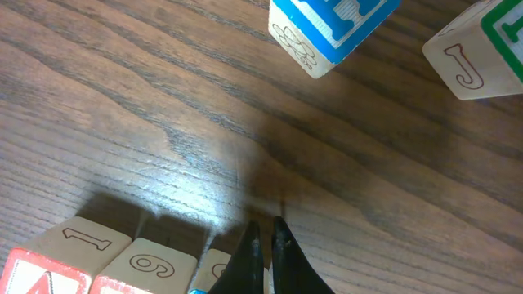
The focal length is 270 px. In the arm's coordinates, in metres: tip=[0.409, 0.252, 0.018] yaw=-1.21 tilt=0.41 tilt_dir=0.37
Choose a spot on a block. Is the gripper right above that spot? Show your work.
Block: pixel (472, 52)
Going straight down, the gripper lands at: (259, 222)
Offset right in the image ≈ 0.074 m
Offset up in the image ≈ 0.067 m
Image right, in the arm's axes = (cos(yaw), sin(yaw)) = (cos(-1.21), sin(-1.21)) = (0.353, -0.936)
Image up, in the arm's axes = (-sin(yaw), cos(yaw)) = (0.936, 0.353)
Move = offset right × image right + offset up × image up = 0.074 × (0.353, -0.936) + 0.067 × (0.936, 0.353) = (0.089, -0.046) m
Goal = tip + move = (0.409, 0.252) + (0.089, -0.046) = (0.498, 0.206) m
Distance to move = √(0.089² + (-0.046)²) = 0.100 m
Lined up (within 0.02 m)? 0.100 ≥ 0.02, so no
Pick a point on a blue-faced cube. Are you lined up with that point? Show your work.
Blue-faced cube: pixel (319, 28)
Going straight down, the gripper lands at: (259, 222)
Offset right in the image ≈ 0.019 m
Offset up in the image ≈ 0.072 m
Image right, in the arm's axes = (cos(yaw), sin(yaw)) = (cos(-1.21), sin(-1.21)) = (0.353, -0.936)
Image up, in the arm's axes = (-sin(yaw), cos(yaw)) = (0.936, 0.353)
Move = offset right × image right + offset up × image up = 0.019 × (0.353, -0.936) + 0.072 × (0.936, 0.353) = (0.074, 0.008) m
Goal = tip + move = (0.409, 0.252) + (0.074, 0.008) = (0.483, 0.260) m
Distance to move = √(0.074² + 0.008²) = 0.074 m
Lined up (within 0.02 m)? 0.074 ≥ 0.02, so no
